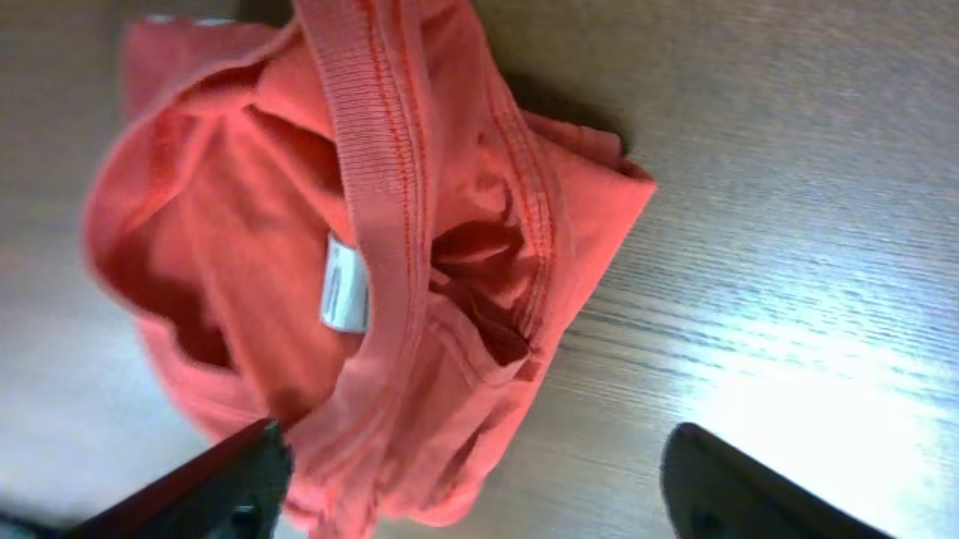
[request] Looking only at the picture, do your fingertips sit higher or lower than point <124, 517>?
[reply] In the picture, the fingertips appear higher than point <124, 517>.
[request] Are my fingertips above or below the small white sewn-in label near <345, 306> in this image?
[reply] In the image, the fingertips are below the small white sewn-in label near <345, 306>.
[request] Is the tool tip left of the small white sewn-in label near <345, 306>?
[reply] no
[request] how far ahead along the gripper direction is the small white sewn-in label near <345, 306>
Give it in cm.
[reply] About 7.1 centimetres, forward only.
